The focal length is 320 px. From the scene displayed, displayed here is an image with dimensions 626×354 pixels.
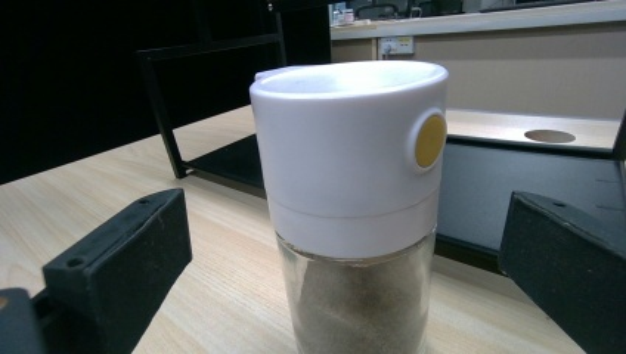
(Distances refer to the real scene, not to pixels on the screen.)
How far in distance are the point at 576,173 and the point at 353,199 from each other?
0.296m

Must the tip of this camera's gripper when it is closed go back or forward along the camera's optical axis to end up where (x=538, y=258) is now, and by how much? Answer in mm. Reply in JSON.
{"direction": "back", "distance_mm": 31}

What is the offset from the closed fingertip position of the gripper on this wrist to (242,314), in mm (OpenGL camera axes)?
(-51, -77, -82)

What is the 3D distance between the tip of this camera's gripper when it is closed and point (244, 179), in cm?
23.8

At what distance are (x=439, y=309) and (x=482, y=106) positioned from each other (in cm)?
161.0

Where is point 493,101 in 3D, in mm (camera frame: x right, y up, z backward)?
(854, 358, -1503)

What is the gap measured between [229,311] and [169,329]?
1.41 inches

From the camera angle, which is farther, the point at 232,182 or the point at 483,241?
the point at 232,182

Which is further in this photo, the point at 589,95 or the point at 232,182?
the point at 589,95

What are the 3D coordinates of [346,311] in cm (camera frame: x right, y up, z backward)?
(1.2, -5.0, -11.8)

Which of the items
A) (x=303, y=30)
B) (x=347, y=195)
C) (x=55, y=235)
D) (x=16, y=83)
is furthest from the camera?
(x=303, y=30)

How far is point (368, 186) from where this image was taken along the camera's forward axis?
9.3 centimetres

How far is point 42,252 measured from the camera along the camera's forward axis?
27.6 centimetres

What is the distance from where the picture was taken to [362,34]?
5.408 ft

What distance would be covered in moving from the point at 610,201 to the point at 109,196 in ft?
1.543

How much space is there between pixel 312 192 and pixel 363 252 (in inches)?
1.07

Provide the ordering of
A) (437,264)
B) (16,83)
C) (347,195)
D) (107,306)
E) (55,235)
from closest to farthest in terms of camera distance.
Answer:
(107,306) → (347,195) → (437,264) → (55,235) → (16,83)

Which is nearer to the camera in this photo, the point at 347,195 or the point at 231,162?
the point at 347,195

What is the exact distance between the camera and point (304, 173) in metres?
0.095

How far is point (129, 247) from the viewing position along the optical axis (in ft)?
0.210

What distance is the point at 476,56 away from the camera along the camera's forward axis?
1.466m

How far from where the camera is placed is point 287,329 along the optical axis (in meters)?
0.181

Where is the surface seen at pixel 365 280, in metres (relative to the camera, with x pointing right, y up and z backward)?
(0.018, -0.036, -0.110)

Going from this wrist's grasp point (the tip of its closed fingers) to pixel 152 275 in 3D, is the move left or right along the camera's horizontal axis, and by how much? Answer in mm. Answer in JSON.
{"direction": "left", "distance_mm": 45}

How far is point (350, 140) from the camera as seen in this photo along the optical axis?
8.6cm

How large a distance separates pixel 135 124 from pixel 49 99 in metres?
0.277

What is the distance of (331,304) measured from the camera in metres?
0.118
